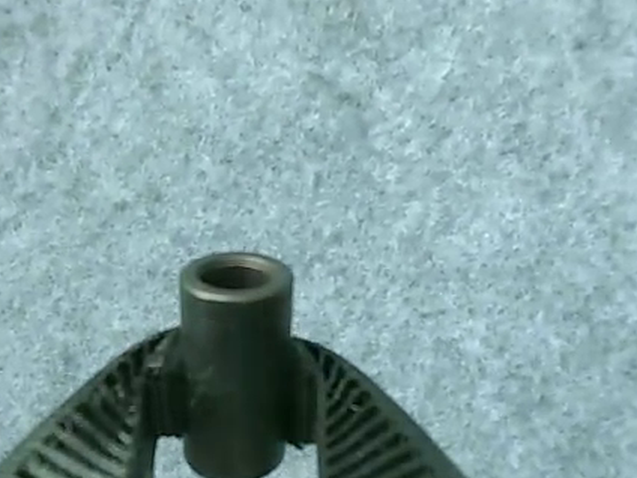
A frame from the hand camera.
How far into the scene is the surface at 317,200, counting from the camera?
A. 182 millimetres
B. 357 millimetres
A
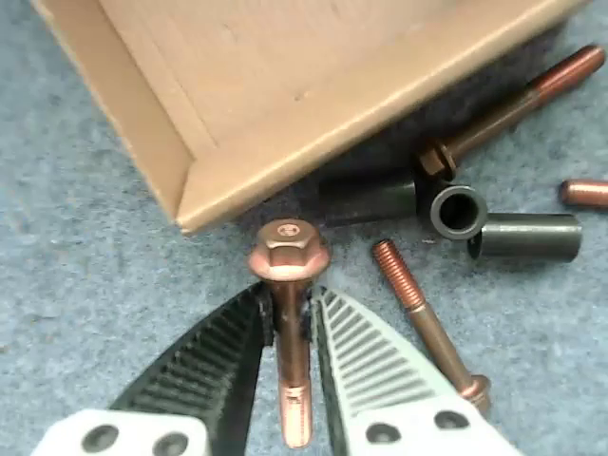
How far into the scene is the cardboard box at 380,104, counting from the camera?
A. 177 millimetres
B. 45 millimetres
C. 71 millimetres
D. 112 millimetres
D
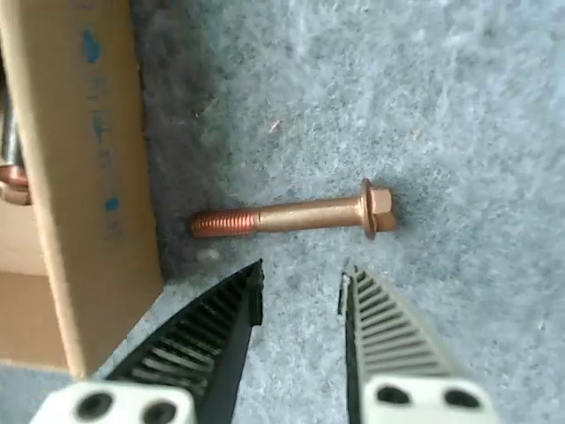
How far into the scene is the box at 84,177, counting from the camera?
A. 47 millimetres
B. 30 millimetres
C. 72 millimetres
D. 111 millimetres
D
